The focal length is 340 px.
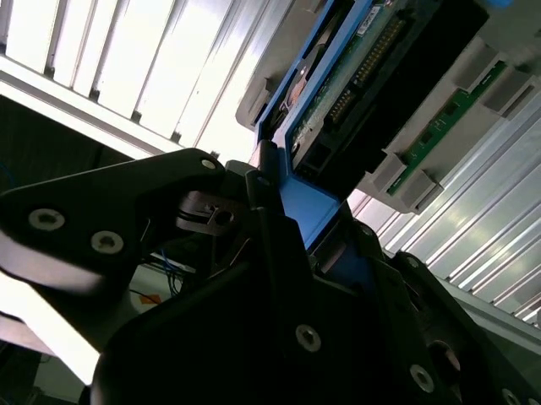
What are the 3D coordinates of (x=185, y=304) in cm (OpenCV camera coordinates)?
(-1.7, 2.1, 6.8)

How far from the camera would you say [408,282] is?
4.54 inches

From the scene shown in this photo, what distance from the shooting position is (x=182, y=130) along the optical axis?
0.316 metres

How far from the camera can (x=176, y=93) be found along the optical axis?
0.298 metres

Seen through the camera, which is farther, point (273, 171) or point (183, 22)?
point (183, 22)

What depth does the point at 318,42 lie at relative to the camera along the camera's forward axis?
20.3 cm

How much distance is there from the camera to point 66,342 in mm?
65

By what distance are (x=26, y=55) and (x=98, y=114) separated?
7.0 cm

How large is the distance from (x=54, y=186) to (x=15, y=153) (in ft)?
4.668

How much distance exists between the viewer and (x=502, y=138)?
0.314 m

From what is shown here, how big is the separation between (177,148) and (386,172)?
0.659 ft

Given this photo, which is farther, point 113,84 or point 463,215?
point 463,215

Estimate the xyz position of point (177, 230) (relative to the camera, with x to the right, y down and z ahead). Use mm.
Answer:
(-29, 10, 107)

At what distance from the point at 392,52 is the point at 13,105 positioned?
4.484 ft

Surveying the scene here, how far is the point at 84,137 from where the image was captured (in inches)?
45.33

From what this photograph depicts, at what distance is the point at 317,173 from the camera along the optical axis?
124mm

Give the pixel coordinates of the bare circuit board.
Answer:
(335,97)

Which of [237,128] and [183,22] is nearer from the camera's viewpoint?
[183,22]
